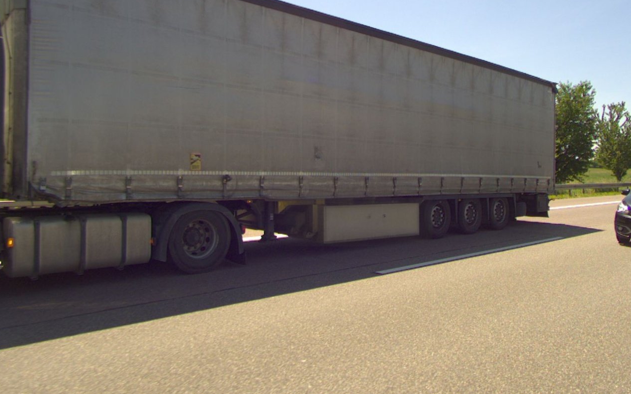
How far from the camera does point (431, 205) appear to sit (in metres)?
10.6

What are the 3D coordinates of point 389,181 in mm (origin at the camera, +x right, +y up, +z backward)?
(1464, 307, -9640)

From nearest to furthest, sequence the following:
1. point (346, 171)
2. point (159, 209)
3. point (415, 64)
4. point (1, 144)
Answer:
point (1, 144)
point (159, 209)
point (346, 171)
point (415, 64)

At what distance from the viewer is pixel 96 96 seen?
6.09 meters

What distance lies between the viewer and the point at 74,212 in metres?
6.41

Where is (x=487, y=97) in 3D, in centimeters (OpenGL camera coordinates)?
(414, 230, -1172)

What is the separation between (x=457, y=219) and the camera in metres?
11.3

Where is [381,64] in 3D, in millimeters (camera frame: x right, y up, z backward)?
(1270, 2450, -9328)

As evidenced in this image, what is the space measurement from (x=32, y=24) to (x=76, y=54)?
1.77 feet

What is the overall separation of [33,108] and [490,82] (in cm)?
978

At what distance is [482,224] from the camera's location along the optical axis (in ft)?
39.0

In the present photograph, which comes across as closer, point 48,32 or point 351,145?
point 48,32

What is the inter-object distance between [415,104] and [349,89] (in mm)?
1858

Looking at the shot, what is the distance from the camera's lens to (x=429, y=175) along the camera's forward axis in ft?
34.2

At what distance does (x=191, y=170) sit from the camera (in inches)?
271

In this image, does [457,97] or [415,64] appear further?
[457,97]

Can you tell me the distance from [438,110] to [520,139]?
365 centimetres

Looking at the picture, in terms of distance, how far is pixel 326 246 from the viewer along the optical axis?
942 centimetres

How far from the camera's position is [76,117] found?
5.98 m

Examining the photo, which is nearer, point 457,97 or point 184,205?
point 184,205

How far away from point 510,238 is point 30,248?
29.1ft

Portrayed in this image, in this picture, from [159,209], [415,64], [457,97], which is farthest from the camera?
[457,97]

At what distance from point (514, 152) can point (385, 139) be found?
16.2ft
